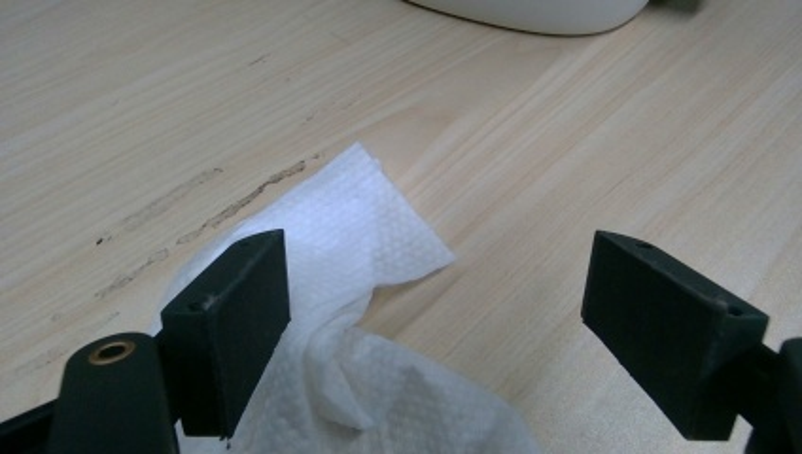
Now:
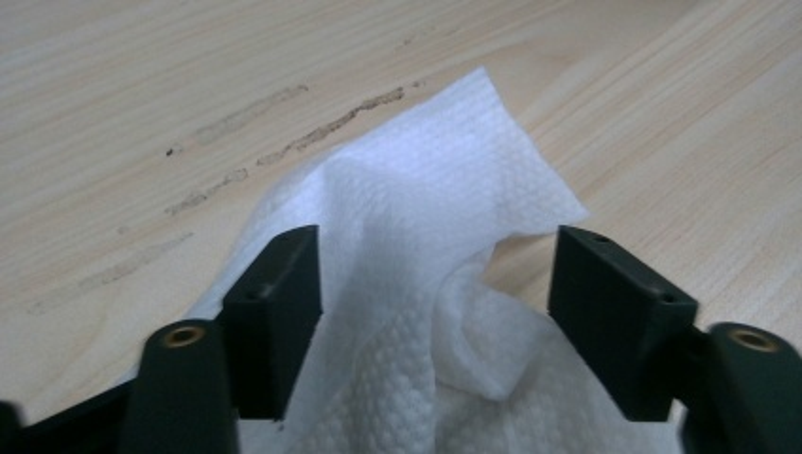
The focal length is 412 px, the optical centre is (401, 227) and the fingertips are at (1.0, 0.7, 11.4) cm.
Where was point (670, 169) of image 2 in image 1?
[532, 207]
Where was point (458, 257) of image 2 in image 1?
[326, 312]
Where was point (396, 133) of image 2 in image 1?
[290, 205]
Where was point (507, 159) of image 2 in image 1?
[386, 218]
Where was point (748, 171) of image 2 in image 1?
[597, 201]
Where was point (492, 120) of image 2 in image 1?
[372, 184]
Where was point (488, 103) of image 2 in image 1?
[367, 170]
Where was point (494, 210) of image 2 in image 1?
[372, 265]
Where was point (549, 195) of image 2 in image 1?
[421, 245]
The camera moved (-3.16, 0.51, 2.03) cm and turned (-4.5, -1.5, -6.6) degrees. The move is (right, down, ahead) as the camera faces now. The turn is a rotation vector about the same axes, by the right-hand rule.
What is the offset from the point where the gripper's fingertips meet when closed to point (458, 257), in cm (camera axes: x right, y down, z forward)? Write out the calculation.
Match in image 1: (326, 312)
Lens distortion: small
With the camera's turn undone = (326, 312) rotated by (4.5, 1.5, 6.6) degrees = (331, 270)
Parallax in x = 331 - 458 = -127 px
Pixels from centre = 331 - 401 = -70 px
Depth = (focal length × move right - pixels from centre × move ahead) / parallax = (412 × (-3.16) - (-70) × 2.03) / (-127) = (-1301.92 - (-142.1)) / (-127) = -1159.82 / (-127) = 9.1 cm
Right of the camera = (x - centre x) × depth / focal length = (458 - 401) × 9.1 / 412 = 1.3 cm
Down from the camera = (y - centre y) × depth / focal length = (257 - 227) × 9.1 / 412 = 0.7 cm
Offset = (right, down, depth) - fingertips = (1.3, 0.7, 9.1) - (1.0, 0.7, 11.4) = (0.3, 0.0, -2.3) cm
If I closed now, would that point be between the fingertips? yes
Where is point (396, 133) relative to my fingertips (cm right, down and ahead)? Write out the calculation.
Match in image 1: (290, 205)
Lens distortion: small
With the camera's turn undone = (290, 205) rotated by (4.5, 1.5, 6.6) degrees = (306, 161)
Parallax in x = 306 - 396 = -90 px
Pixels from centre = 306 - 401 = -95 px
Depth = (focal length × move right - pixels from centre × move ahead) / parallax = (412 × (-3.16) - (-95) × 2.03) / (-90) = (-1301.92 - (-192.85)) / (-90) = -1109.07 / (-90) = 12.3 cm
Right of the camera = (x - centre x) × depth / focal length = (396 - 401) × 12.3 / 412 = -0.1 cm
Down from the camera = (y - centre y) × depth / focal length = (133 - 227) × 12.3 / 412 = -2.8 cm
Offset = (right, down, depth) - fingertips = (-0.1, -2.8, 12.3) - (1.0, 0.7, 11.4) = (-1.1, -3.5, 0.9) cm
If I closed now, would that point be between the fingertips? no
